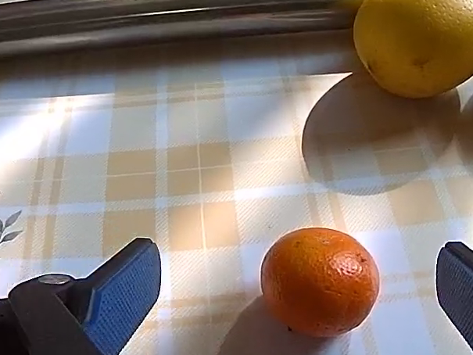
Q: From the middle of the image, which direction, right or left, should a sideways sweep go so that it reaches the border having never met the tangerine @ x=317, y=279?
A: left
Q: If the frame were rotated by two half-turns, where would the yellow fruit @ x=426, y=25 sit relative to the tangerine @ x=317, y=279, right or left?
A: right
